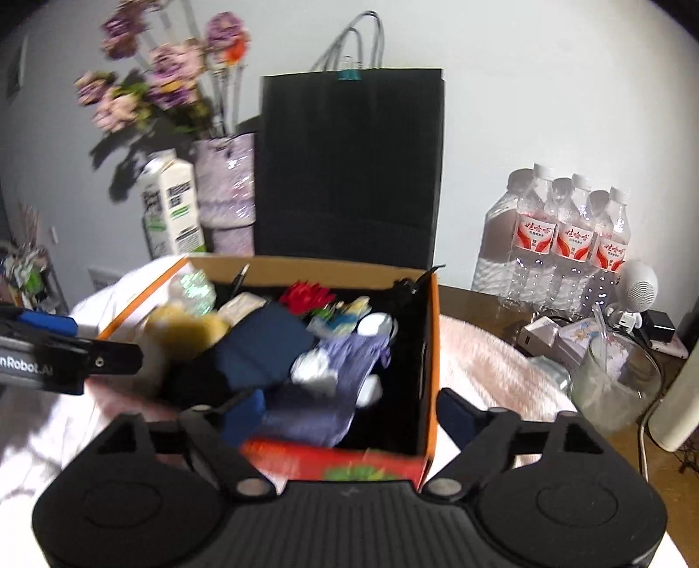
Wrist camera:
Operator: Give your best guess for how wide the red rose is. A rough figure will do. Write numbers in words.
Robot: Thirty-two millimetres.
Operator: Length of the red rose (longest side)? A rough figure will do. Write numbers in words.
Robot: Forty-nine millimetres.
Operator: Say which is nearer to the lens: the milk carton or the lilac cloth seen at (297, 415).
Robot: The lilac cloth.
